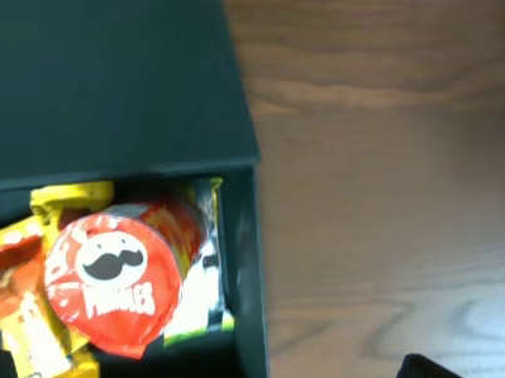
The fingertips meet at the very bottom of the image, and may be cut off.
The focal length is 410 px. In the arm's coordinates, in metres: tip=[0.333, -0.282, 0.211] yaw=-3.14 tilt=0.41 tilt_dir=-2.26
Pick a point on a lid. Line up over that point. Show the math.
Lid: at (43, 92)
Where the gripper would land: (140, 266)
Offset right in the image ~ -0.046 m
Offset up in the image ~ 0.087 m
Image right, in the arm's axes = (cos(yaw), sin(yaw)) = (cos(-3.14), sin(-3.14)) = (-1.000, -0.002)
Image up, in the arm's axes = (-sin(yaw), cos(yaw)) = (0.002, -1.000)
Move = offset right * image right + offset up * image up = -0.046 * (-1.000, -0.002) + 0.087 * (0.002, -1.000) = (0.046, -0.087) m
Goal = tip + move = (0.333, -0.282) + (0.046, -0.087) = (0.379, -0.369) m
Length of the move = sqrt(0.046**2 + (-0.087)**2) = 0.098 m
Lined up before moving (within 0.02 m)? 0.098 >= 0.02, so no
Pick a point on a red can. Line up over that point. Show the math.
Red can: at (125, 250)
Where the gripper would land: (140, 266)
Offset right in the image ~ -0.006 m
Offset up in the image ~ 0.007 m
Image right, in the arm's axes = (cos(yaw), sin(yaw)) = (cos(-3.14), sin(-3.14)) = (-1.000, -0.002)
Image up, in the arm's axes = (-sin(yaw), cos(yaw)) = (0.002, -1.000)
Move = offset right * image right + offset up * image up = -0.006 * (-1.000, -0.002) + 0.007 * (0.002, -1.000) = (0.006, -0.007) m
Goal = tip + move = (0.333, -0.282) + (0.006, -0.007) = (0.339, -0.289) m
Length of the move = sqrt(0.006**2 + (-0.007)**2) = 0.009 m
Lined up before moving (within 0.02 m)? 0.009 < 0.02, so yes
